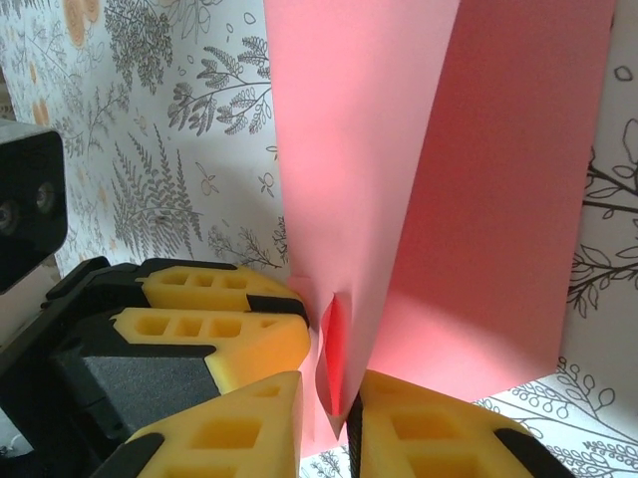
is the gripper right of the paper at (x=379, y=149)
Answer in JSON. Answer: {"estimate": false}
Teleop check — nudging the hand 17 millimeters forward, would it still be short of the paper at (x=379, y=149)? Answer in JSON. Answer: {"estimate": true}
